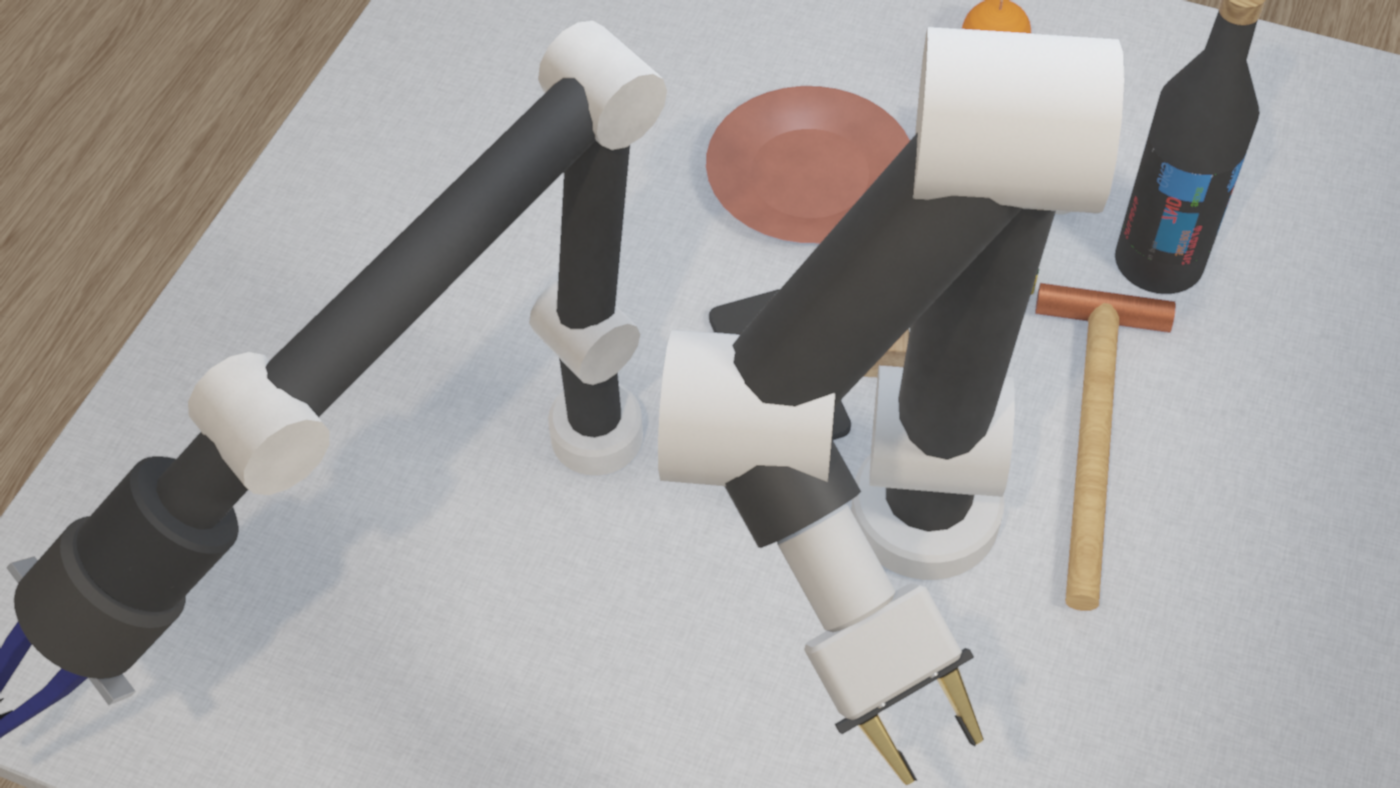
<question>Check which of the bottle at (1192, 159) and the plate at (800, 159) is farther from the camera.</question>
<answer>The plate is more distant.</answer>
<question>Check which of the point at (1309, 29) and the point at (203, 342) is farther from the camera.</question>
<answer>The point at (1309, 29) is more distant.</answer>
<question>What depth would a depth sensor at the camera report for the hammer at (1096, 417)? [meters] Roughly is fine.</question>
<answer>1.4 m from the camera.</answer>
